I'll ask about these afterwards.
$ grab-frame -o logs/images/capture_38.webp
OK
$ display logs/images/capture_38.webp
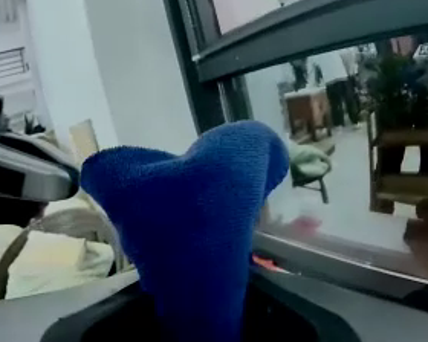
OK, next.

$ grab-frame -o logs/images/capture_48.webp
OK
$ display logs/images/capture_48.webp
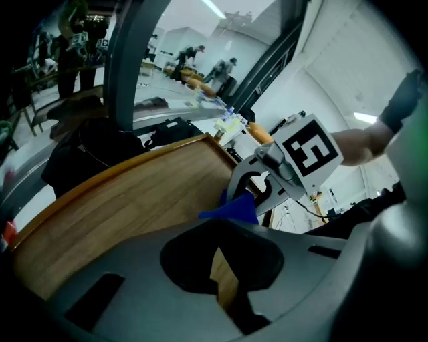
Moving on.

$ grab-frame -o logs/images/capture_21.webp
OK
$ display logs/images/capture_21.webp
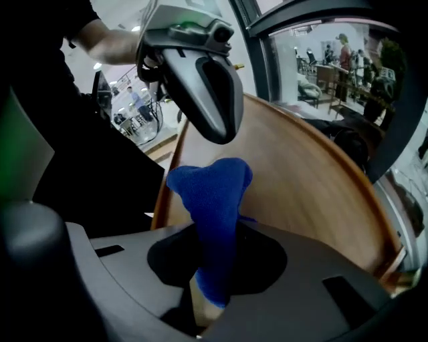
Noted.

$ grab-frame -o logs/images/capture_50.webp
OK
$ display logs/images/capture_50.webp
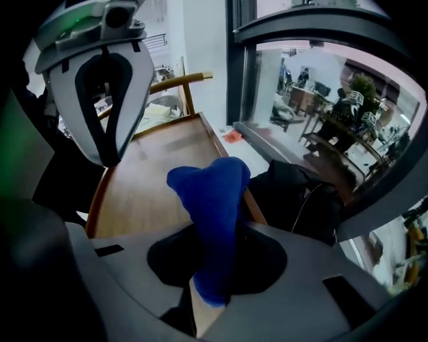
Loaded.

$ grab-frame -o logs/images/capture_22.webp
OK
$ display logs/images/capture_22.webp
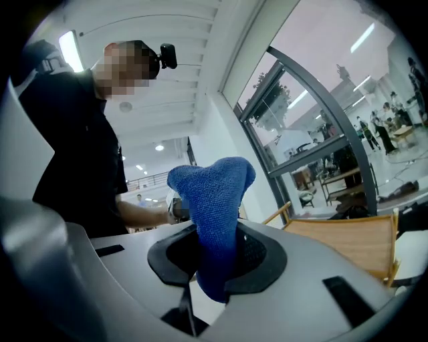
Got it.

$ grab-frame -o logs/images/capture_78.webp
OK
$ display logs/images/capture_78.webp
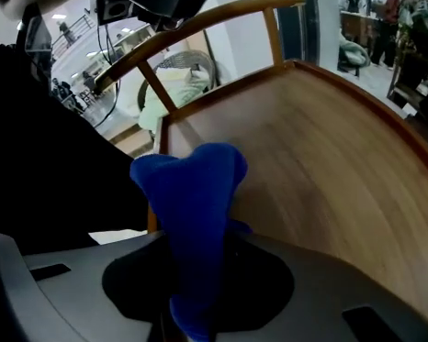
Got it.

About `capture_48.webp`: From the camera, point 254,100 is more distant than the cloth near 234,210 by 72.9 in.
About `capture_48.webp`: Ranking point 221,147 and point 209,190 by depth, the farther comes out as point 221,147.
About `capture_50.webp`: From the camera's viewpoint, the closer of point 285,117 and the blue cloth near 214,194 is the blue cloth near 214,194.
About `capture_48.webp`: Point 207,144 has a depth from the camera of 10.5 in.
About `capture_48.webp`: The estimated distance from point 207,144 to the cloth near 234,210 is 7.5 in.
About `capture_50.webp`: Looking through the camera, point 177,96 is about 29.5 in away.
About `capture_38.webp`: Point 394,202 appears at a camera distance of 21.5 in.
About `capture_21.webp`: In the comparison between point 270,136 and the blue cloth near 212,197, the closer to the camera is the blue cloth near 212,197.
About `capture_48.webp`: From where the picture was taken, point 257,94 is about 70.3 in away.
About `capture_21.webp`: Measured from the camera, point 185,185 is 3.9 in away.
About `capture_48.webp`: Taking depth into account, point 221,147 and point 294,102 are 118.7 in apart.
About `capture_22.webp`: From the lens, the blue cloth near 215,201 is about 3.3 in away.
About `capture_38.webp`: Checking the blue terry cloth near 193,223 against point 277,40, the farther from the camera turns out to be point 277,40.
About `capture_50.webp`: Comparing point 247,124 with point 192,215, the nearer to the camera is point 192,215.
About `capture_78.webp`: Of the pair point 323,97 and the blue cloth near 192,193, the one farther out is point 323,97.
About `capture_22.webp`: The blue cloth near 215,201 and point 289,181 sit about 61.3 in from each other.
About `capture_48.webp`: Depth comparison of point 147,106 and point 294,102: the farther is point 294,102.
